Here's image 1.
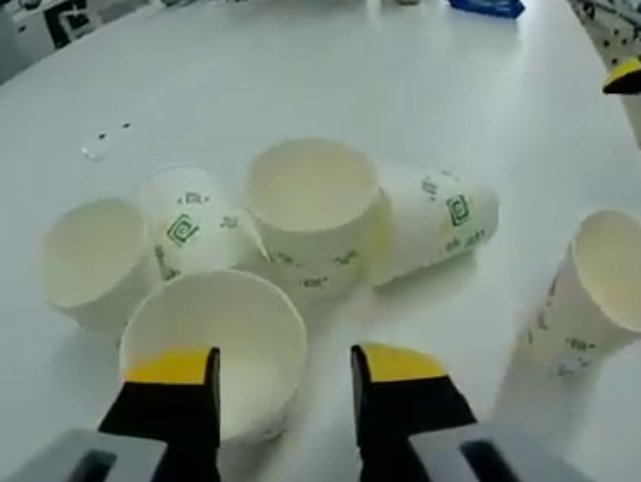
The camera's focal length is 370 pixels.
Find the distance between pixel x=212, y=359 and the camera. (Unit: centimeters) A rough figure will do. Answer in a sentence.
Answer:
From where the picture was taken, pixel x=212, y=359 is about 10 cm away.
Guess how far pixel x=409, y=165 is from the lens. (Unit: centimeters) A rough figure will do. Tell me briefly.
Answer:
Along the camera's viewing axis, pixel x=409, y=165 is 32 cm out.
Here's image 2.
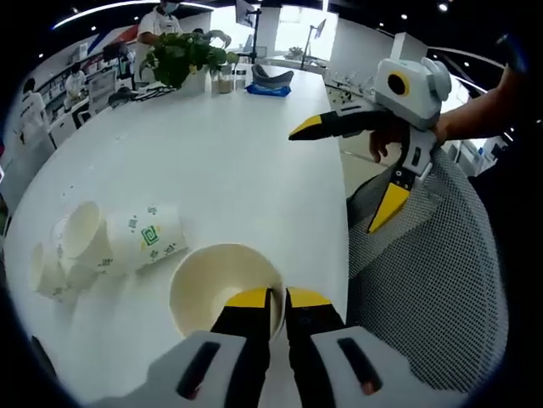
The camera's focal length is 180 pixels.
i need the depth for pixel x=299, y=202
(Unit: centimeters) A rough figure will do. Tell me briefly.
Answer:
The distance between the lens and pixel x=299, y=202 is 27 cm.
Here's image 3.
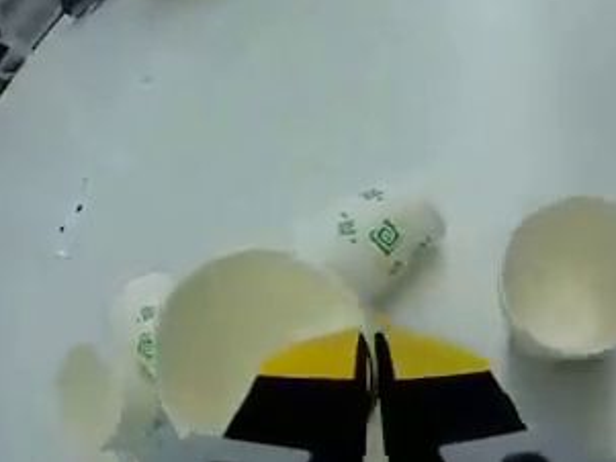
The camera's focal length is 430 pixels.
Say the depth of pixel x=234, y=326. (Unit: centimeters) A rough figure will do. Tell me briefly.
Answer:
The camera sees pixel x=234, y=326 at a depth of 13 cm.
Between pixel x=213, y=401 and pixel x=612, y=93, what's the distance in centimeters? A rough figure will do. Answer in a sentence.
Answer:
The vector from pixel x=213, y=401 to pixel x=612, y=93 has a length of 35 cm.
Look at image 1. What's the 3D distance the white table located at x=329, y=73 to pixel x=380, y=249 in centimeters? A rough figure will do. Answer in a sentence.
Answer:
Measured point to point, the white table located at x=329, y=73 and pixel x=380, y=249 are 33 cm apart.
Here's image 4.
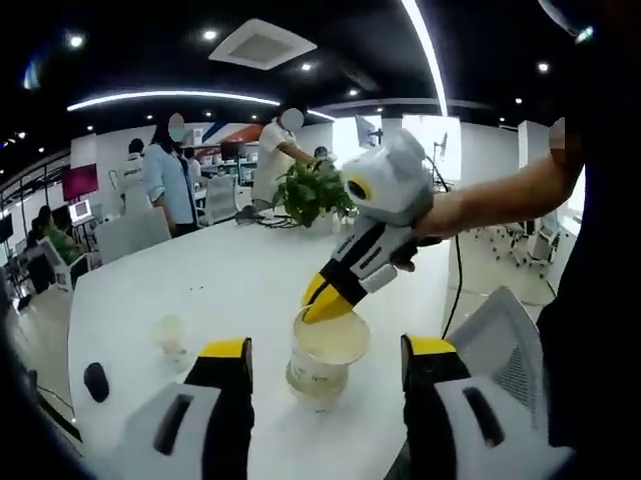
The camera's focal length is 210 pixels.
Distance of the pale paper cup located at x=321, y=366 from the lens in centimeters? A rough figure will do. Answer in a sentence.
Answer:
Relative to the camera, the pale paper cup located at x=321, y=366 sits at a depth of 17 cm.
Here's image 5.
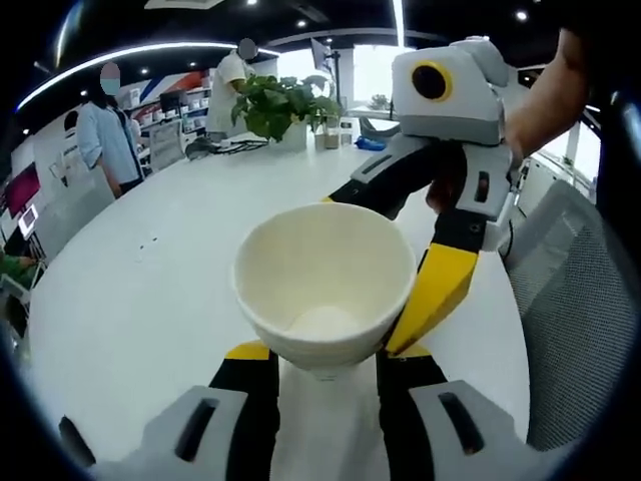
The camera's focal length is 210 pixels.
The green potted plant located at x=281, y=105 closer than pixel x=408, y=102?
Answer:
No
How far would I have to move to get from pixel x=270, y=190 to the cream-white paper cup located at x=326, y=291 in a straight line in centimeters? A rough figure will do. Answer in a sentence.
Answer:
The straight-line distance between pixel x=270, y=190 and the cream-white paper cup located at x=326, y=291 is 37 cm.
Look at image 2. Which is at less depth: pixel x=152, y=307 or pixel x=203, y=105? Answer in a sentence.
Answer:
Looking at pixel x=152, y=307 and pixel x=203, y=105, the camera sits closer to pixel x=152, y=307.
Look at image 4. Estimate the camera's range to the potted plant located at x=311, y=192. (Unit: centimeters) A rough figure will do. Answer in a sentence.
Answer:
Along the camera's viewing axis, the potted plant located at x=311, y=192 is 82 cm out.
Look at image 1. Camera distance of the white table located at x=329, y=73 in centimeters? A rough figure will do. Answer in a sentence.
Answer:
In camera coordinates, the white table located at x=329, y=73 has a depth of 44 cm.
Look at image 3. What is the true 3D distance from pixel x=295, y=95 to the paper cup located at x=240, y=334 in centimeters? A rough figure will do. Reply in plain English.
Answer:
Straight-line distance, pixel x=295, y=95 to the paper cup located at x=240, y=334: 32 cm.
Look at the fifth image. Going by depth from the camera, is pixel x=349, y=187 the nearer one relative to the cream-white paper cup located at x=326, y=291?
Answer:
No
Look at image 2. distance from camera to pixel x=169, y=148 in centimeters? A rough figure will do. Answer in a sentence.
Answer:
Seen from the camera, pixel x=169, y=148 lies at a depth of 33 cm.
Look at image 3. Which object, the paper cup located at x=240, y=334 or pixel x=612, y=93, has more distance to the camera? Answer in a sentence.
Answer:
Between the paper cup located at x=240, y=334 and pixel x=612, y=93, the greater distance from the camera belongs to pixel x=612, y=93.
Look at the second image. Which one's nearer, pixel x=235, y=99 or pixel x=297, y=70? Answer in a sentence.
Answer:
Comparing how far pixel x=235, y=99 and pixel x=297, y=70 are from the camera, the nearer is pixel x=235, y=99.
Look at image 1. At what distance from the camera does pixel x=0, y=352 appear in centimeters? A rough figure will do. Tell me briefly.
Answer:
The distance between the lens and pixel x=0, y=352 is 20 cm.
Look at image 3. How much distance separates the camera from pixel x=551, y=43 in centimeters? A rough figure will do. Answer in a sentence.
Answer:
The estimated depth of pixel x=551, y=43 from the camera is 32 cm.
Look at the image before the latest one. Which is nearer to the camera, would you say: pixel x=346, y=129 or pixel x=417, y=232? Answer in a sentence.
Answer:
In the depth comparison of pixel x=346, y=129 and pixel x=417, y=232, the closer one is pixel x=417, y=232.
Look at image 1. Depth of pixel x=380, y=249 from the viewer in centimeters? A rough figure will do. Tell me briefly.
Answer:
The depth of pixel x=380, y=249 is 20 cm.
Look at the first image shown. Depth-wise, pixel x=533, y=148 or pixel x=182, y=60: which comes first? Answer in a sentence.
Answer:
Comparing pixel x=533, y=148 with pixel x=182, y=60, the nearer to the camera is pixel x=533, y=148.
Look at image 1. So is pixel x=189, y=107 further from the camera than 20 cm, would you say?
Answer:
Yes
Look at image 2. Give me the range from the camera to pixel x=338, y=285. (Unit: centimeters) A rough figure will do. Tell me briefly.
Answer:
The range from the camera to pixel x=338, y=285 is 20 cm.
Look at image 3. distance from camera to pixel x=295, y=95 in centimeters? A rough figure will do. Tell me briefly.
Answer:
Pixel x=295, y=95 appears at a camera distance of 41 cm.
